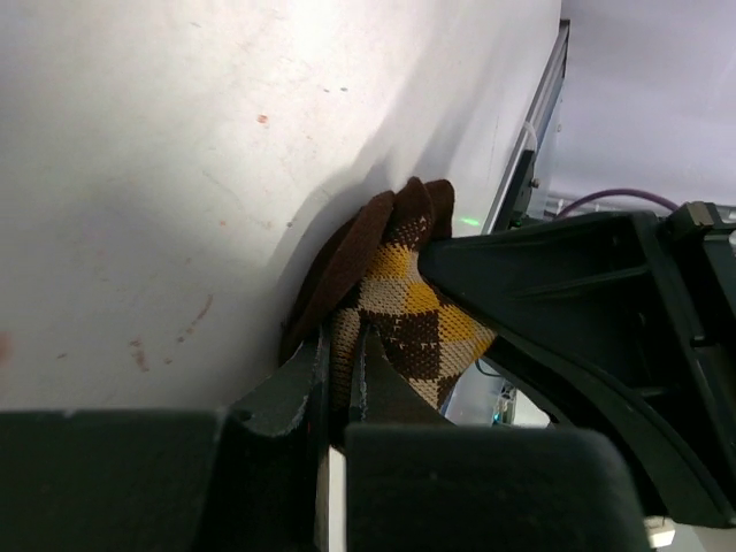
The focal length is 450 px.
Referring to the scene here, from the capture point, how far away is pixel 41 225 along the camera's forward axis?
72mm

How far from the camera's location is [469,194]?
1.003ft

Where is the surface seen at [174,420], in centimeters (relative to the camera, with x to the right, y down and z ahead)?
(-1.4, 1.1, 3.4)

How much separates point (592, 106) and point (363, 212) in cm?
57.0

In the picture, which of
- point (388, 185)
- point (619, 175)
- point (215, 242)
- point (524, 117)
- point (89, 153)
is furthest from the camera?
point (619, 175)

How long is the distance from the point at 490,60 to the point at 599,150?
450 millimetres

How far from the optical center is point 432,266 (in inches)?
6.19

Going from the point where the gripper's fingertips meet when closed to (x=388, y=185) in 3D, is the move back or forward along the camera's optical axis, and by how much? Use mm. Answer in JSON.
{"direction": "forward", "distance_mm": 37}

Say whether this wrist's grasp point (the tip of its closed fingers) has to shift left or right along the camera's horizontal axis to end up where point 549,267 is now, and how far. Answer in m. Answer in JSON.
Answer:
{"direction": "right", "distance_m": 0.070}

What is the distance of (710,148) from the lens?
1.854ft

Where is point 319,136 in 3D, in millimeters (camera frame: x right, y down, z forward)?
(-14, -43, 134)

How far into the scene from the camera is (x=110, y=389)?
9.1cm

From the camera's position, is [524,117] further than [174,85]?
Yes

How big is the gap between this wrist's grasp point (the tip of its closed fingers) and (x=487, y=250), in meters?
0.058

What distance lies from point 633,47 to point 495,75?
33.1 cm

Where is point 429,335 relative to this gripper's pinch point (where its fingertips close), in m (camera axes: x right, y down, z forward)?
(0.027, 0.001, 0.001)

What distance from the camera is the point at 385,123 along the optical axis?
0.171 metres

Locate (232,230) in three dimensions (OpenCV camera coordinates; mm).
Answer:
(-33, -12, 112)

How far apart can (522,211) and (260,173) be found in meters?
0.384

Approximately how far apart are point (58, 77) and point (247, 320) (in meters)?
0.072

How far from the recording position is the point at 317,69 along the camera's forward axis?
0.414ft

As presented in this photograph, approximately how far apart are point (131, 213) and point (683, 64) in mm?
617

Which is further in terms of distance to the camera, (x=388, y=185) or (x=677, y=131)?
(x=677, y=131)

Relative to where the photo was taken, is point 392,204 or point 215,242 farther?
point 392,204

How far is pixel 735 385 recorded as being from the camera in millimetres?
136

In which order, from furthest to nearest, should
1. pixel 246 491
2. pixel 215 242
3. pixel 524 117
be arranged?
pixel 524 117 > pixel 215 242 > pixel 246 491

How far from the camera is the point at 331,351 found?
0.114 m
